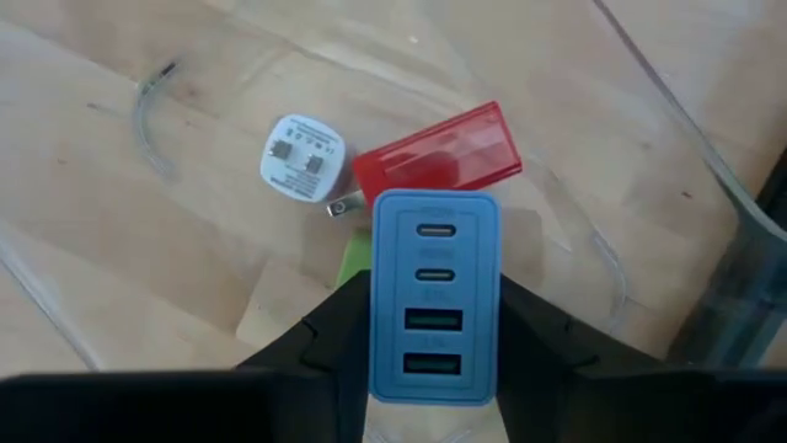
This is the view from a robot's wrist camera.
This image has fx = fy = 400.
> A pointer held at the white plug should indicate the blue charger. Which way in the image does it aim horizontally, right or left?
right
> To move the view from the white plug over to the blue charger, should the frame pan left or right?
right
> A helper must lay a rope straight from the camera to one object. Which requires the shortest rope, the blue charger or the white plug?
the blue charger
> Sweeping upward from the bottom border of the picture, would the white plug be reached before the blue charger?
no
